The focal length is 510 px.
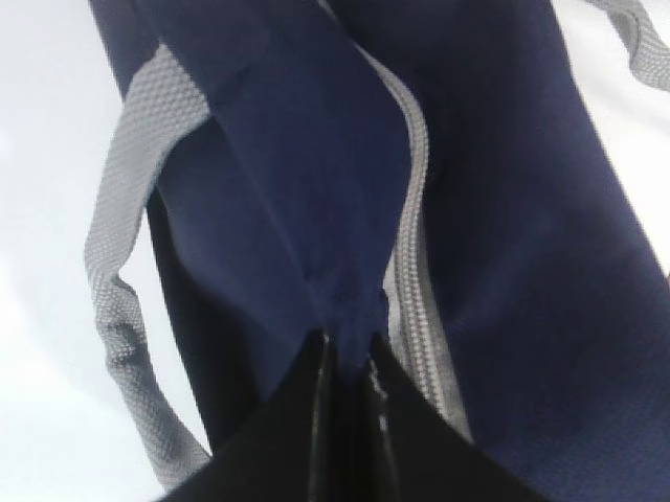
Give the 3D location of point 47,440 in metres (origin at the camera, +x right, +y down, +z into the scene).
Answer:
(-0.183, 0.132, 0.330)

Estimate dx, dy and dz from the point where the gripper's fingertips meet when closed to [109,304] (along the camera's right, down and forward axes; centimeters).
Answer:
(-8.4, -0.6, 6.8)

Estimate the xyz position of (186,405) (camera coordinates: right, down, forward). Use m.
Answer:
(-0.095, 0.110, 0.332)

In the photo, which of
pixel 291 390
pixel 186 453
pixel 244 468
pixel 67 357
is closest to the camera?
pixel 244 468

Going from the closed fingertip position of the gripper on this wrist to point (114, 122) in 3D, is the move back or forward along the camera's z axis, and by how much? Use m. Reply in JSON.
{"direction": "forward", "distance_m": 0.212}

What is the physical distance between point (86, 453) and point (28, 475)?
39mm

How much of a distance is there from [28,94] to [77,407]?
202 millimetres

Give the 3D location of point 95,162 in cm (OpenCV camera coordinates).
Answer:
(-15.3, -4.6, 33.2)

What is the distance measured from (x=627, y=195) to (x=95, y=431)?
374 mm

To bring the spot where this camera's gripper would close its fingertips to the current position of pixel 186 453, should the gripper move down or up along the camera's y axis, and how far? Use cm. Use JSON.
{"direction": "down", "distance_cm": 4.7}

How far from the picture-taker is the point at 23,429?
0.329 metres

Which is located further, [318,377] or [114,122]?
[114,122]

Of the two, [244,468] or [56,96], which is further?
[56,96]

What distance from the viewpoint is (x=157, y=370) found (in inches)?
13.00

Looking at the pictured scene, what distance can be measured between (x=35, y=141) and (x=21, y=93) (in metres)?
0.032

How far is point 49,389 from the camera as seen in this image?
1.083 ft

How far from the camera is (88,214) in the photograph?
332 millimetres

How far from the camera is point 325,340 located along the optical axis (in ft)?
0.360

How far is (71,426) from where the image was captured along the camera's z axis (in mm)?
330

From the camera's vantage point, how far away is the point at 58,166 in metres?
0.332

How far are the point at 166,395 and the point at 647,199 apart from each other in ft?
1.099

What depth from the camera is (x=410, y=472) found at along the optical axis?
0.070m

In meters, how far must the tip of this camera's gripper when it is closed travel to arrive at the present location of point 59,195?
0.282

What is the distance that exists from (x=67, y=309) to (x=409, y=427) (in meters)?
0.310

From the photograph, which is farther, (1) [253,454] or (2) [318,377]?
(2) [318,377]

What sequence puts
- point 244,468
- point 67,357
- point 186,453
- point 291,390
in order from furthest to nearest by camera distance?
point 67,357
point 186,453
point 291,390
point 244,468

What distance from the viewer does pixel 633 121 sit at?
0.338 m
